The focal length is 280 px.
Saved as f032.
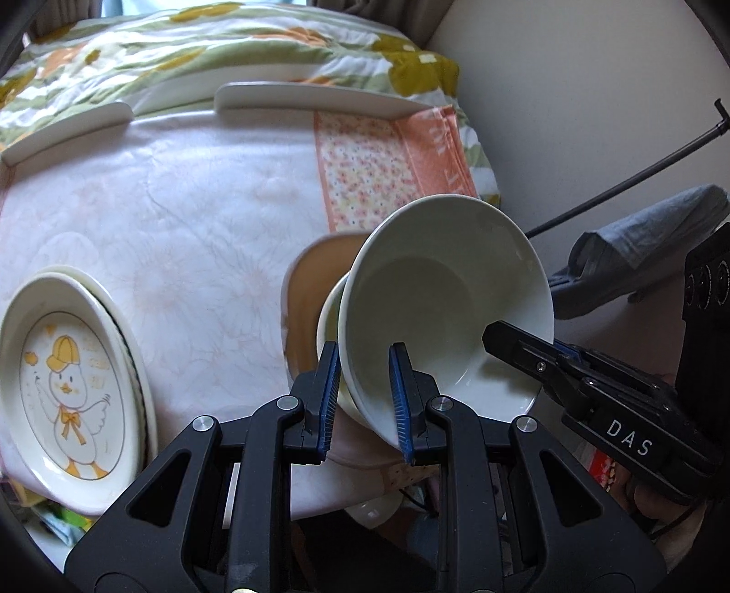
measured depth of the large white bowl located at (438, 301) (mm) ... 145
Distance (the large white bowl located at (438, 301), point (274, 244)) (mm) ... 138
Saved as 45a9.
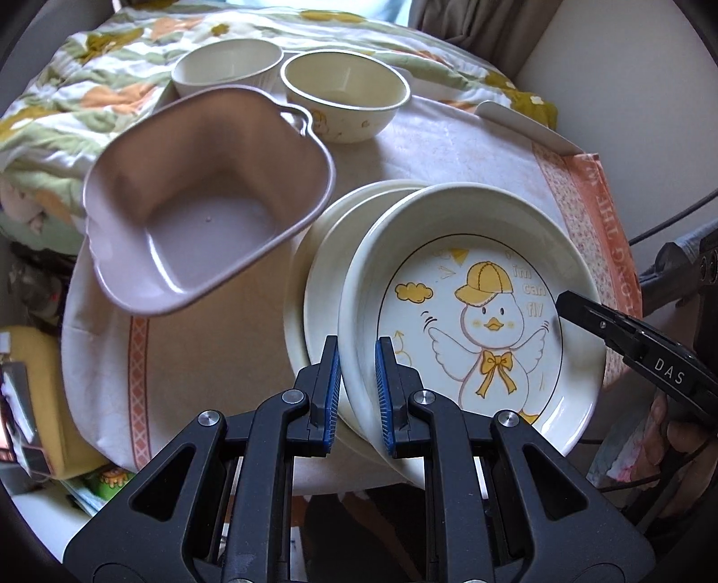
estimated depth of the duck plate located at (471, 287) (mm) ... 146
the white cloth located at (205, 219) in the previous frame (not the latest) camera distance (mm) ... 200
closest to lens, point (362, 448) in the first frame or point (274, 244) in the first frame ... point (362, 448) in the first frame
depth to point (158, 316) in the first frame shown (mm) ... 165
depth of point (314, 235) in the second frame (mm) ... 148
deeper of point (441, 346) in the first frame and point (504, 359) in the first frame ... point (441, 346) in the first frame
